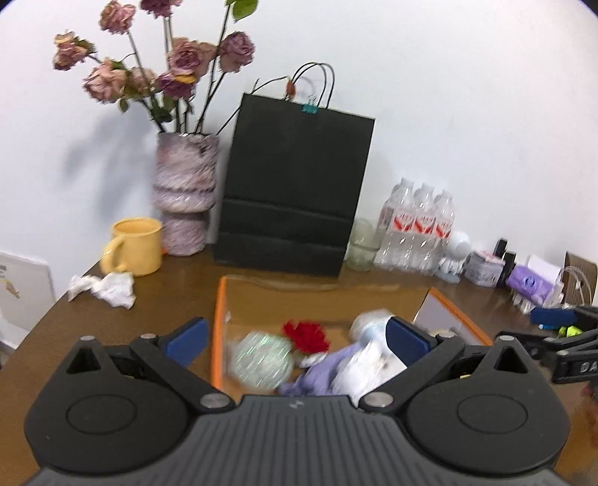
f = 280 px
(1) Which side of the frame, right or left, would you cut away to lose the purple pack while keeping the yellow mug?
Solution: right
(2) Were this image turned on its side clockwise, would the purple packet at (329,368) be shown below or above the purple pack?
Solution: above
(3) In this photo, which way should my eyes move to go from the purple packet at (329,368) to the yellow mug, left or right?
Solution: left
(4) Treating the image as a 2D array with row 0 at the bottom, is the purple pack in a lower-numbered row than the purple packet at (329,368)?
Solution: no
